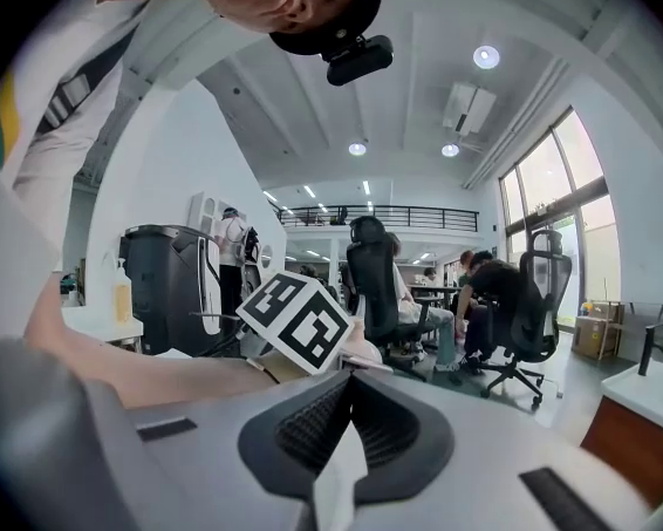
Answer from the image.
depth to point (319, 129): 5.34 m
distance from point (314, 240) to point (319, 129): 3.94 m
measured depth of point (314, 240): 6.63 m
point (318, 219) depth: 6.71 m
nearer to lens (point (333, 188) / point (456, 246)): Point (456, 246)
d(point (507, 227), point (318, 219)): 6.41 m
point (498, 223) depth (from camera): 3.92 m
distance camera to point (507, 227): 3.71 m
